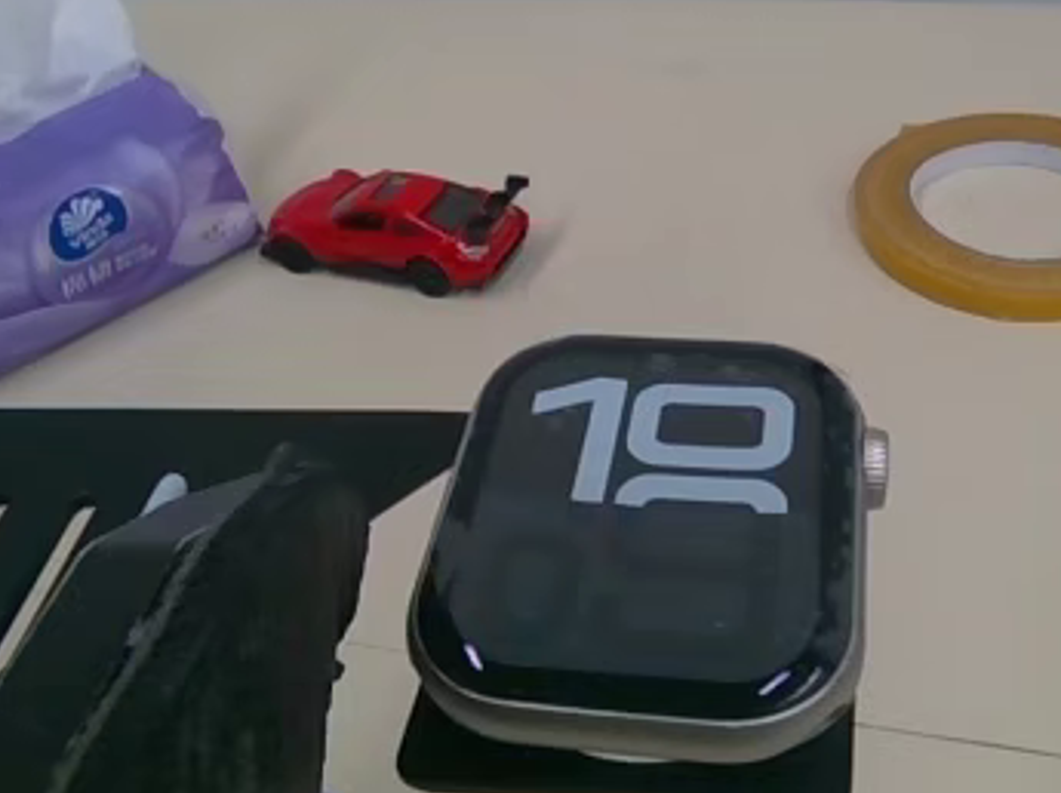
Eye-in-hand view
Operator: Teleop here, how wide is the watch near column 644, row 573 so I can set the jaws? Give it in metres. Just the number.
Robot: 0.036
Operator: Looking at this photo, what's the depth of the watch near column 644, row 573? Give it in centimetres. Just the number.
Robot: 9.9
